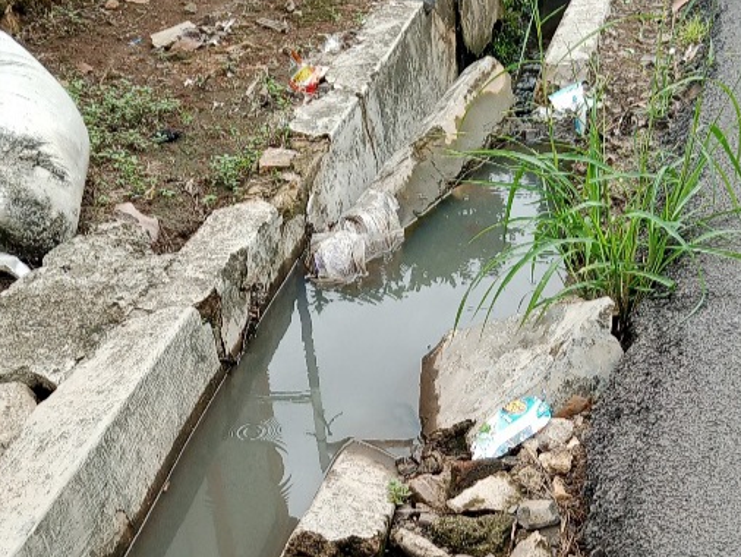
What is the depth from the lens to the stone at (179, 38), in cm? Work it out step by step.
Edges: (153, 48), (199, 30)
Physical span parallel to the image plane: about 22.7 cm
Span in the image = sqrt((199 - 153)^2 + (48 - 30)^2) = 49 px
Focal length: about 1200 px
Distance = focal length * physical span / span in the image = 1200 * 22.7 / 49 = 555.9 cm
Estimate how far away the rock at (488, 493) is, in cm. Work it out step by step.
Edges: (449, 509), (517, 487)
Physical span parallel to the image plane: about 20.3 cm
Span in the image = sqrt((517 - 449)^2 + (509 - 487)^2) = 71 px
Distance = focal length * physical span / span in the image = 1200 * 20.3 / 71 = 343.1 cm
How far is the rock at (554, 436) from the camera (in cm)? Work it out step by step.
Edges: (534, 437), (574, 437)
Physical span parallel to the image plane: about 11.5 cm
Span in the image = 574 - 534 = 40 px
Distance = focal length * physical span / span in the image = 1200 * 11.5 / 40 = 345.0 cm
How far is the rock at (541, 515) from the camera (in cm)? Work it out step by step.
Edges: (515, 516), (561, 516)
Physical span parallel to the image plane: about 12.3 cm
Span in the image = 561 - 515 = 46 px
Distance = focal length * physical span / span in the image = 1200 * 12.3 / 46 = 320.9 cm
